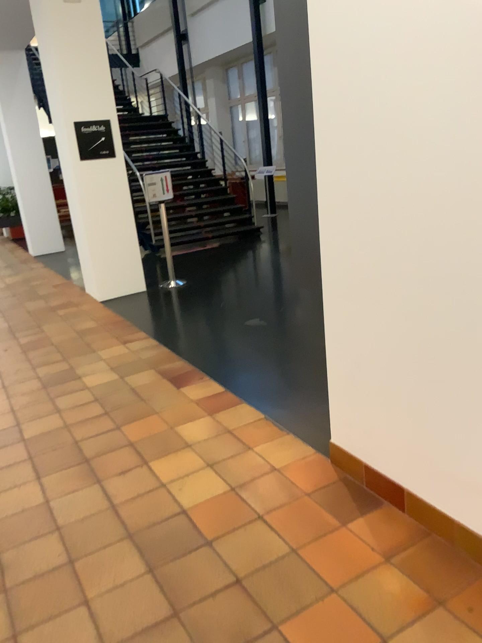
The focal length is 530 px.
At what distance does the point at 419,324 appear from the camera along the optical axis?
1906 mm

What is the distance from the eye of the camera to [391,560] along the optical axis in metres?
1.98

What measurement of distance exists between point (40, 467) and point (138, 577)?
110 cm

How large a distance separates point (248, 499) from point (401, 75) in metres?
1.81

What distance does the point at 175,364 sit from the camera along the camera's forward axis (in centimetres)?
412

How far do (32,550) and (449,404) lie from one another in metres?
1.78

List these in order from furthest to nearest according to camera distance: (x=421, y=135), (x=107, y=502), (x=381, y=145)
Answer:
(x=107, y=502) > (x=381, y=145) > (x=421, y=135)

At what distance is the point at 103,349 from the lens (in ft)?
15.1

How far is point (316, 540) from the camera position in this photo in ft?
6.96

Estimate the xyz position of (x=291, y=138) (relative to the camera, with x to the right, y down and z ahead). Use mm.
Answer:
(221, -758, 2299)

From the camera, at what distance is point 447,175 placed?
1646mm

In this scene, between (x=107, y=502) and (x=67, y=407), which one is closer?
(x=107, y=502)

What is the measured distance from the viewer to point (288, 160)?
2.35m

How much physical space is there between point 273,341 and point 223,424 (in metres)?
1.34

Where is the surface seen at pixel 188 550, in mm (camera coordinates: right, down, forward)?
(-208, 949, 2152)

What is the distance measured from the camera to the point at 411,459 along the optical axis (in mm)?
2113

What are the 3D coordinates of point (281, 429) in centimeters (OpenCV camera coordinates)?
(23, 65, 300)

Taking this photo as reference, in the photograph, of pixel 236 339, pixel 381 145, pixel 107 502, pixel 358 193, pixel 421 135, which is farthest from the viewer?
pixel 236 339

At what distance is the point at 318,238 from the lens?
7.44 feet

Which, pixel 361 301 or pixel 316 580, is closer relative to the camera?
pixel 316 580

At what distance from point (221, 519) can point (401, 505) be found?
0.76 metres

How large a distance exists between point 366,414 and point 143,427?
1457 millimetres
